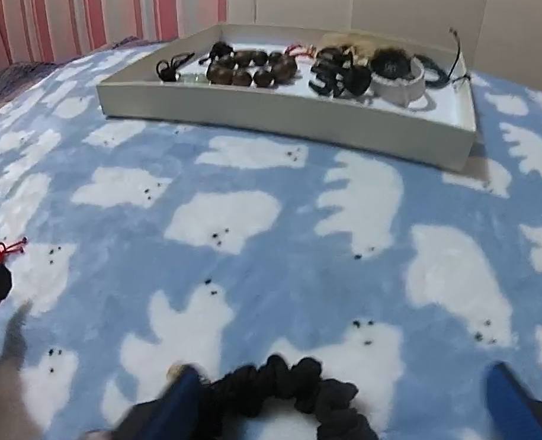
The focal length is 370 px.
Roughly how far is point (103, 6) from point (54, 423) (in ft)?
7.856

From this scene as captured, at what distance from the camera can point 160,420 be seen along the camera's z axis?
8.0cm

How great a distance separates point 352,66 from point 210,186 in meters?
0.190

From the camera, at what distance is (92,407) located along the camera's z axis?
0.130 m

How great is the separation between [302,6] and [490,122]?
1176mm

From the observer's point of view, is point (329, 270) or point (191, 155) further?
point (191, 155)

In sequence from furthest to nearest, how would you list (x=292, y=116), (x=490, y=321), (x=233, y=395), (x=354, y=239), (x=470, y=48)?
(x=470, y=48), (x=292, y=116), (x=354, y=239), (x=490, y=321), (x=233, y=395)

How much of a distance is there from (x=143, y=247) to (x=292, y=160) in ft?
0.390

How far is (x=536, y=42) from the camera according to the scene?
96.8 centimetres

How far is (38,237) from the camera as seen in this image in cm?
21.6

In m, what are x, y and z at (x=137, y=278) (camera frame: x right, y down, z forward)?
(-0.072, 0.029, 0.184)

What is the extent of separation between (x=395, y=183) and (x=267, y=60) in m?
0.257

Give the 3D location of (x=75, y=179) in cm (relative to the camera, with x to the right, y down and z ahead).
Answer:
(-15.8, -3.5, 26.2)

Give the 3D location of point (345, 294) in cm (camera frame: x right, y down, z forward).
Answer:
(3.5, 3.5, 16.8)

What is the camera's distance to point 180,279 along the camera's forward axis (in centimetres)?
18.1

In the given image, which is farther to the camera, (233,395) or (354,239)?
(354,239)

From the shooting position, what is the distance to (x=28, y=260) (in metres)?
0.200

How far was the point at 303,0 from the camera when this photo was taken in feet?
3.989

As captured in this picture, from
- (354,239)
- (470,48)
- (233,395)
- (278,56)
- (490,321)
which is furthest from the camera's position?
(470,48)

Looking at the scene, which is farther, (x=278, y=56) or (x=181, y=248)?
(x=278, y=56)

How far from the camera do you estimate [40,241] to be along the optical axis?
0.212m

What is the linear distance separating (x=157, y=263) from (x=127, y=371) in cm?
6.4

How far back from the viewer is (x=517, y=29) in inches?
38.40
